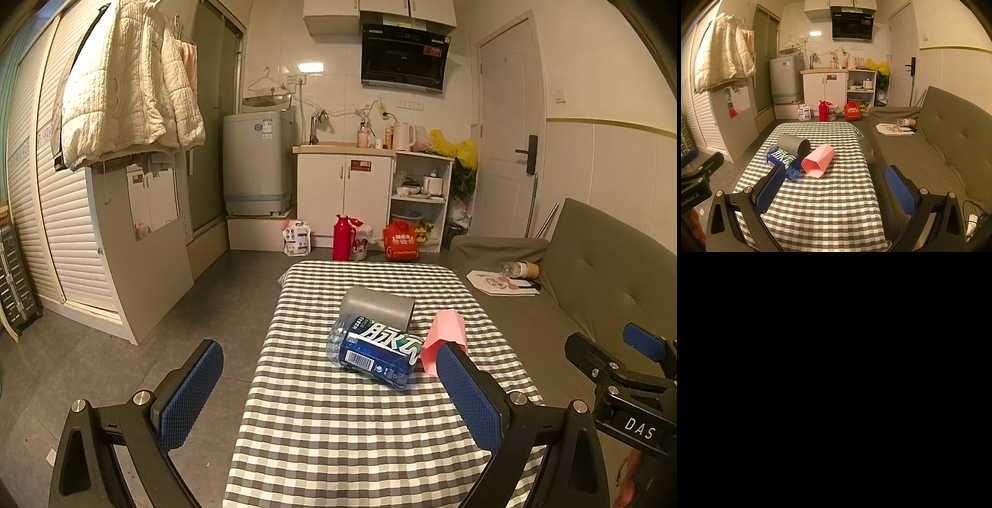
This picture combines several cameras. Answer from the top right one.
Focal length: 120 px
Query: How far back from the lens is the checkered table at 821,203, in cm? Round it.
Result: about 24 cm
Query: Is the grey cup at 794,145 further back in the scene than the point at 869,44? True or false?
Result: false
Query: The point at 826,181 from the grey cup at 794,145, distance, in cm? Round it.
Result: about 14 cm
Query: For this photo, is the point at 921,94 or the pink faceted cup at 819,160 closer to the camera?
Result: the pink faceted cup at 819,160
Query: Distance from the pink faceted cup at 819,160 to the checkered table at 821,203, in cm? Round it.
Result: about 11 cm
